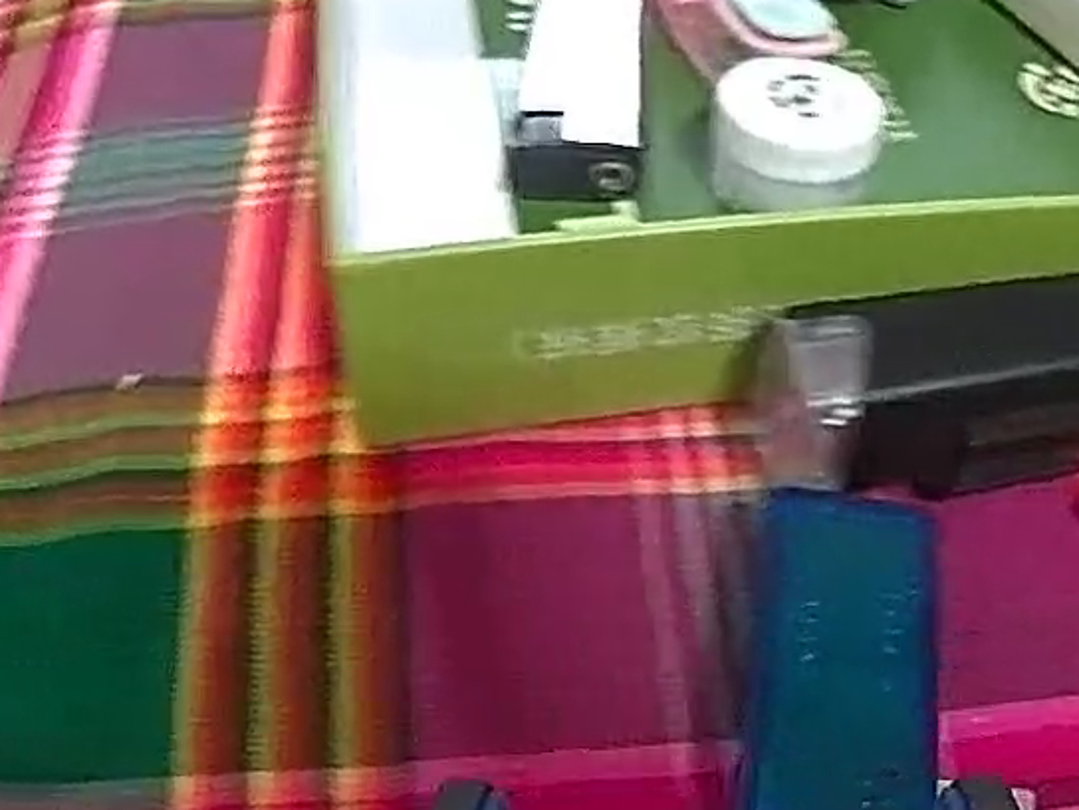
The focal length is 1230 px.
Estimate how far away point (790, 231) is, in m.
0.150
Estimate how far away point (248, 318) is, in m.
0.179
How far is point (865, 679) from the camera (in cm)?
13.8
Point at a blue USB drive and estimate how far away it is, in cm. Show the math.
Location: (838, 715)
Opposite edges: (738, 708), (938, 721)
Size in the image = √((938 − 738)² + (721 − 708)²) = 200 px
Real size ≈ 2.3 cm
Distance from the camera = focal length × real size / size in the image = 1230 × 2.3 / 200 = 14.1 cm
